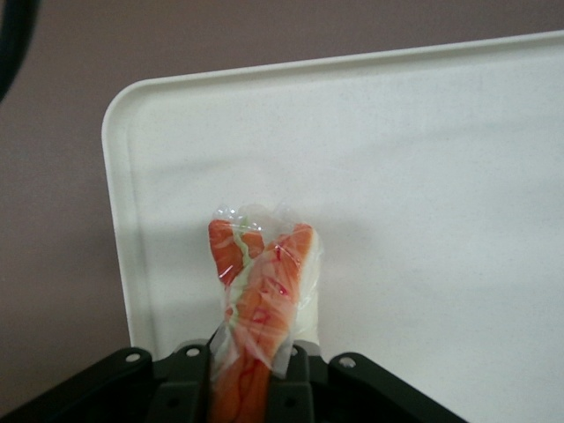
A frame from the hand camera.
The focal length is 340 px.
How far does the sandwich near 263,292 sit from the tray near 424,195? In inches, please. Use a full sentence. The distance of the tray near 424,195 from the sandwich near 263,292 is about 5.1 inches.
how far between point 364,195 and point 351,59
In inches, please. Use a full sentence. From point 364,195 to point 351,59 it is 3.2 inches.
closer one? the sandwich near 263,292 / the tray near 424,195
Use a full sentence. Measured from the camera, the closer of the sandwich near 263,292 and the tray near 424,195 is the sandwich.
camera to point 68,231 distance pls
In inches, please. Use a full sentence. The distance from the camera to point 68,231 is 9.2 inches.
